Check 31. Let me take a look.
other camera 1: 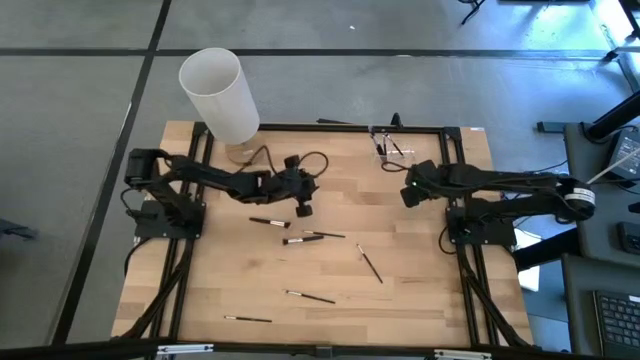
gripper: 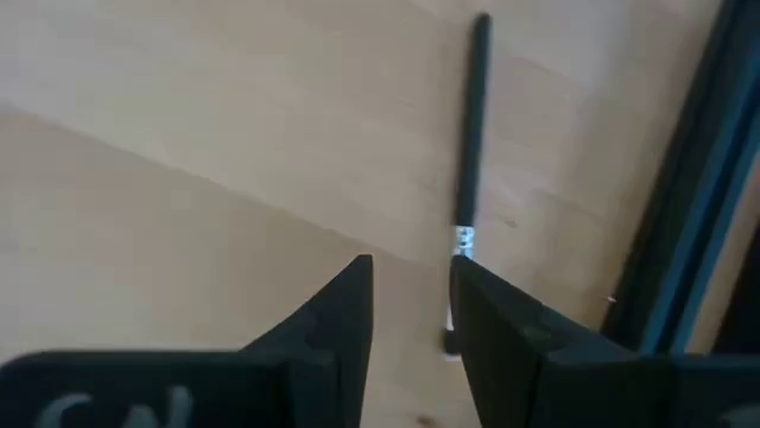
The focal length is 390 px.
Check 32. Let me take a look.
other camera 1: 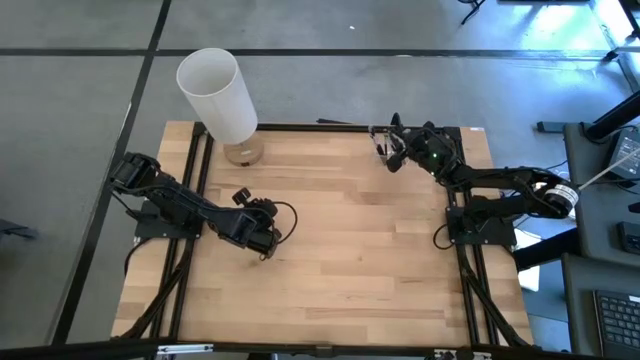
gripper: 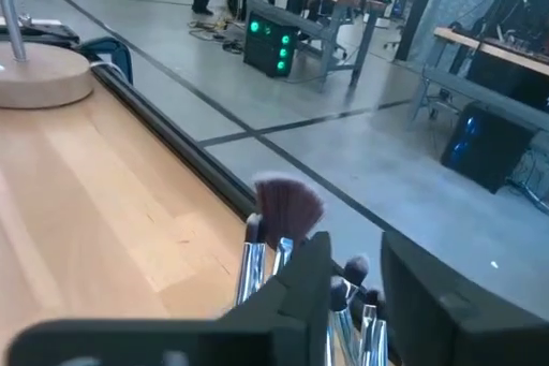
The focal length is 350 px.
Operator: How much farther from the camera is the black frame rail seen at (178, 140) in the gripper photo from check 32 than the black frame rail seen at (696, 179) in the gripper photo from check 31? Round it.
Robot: 24 cm
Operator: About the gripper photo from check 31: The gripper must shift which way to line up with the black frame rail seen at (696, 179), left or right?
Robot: right
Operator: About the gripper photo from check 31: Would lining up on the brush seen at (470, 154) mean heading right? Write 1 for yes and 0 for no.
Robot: 1
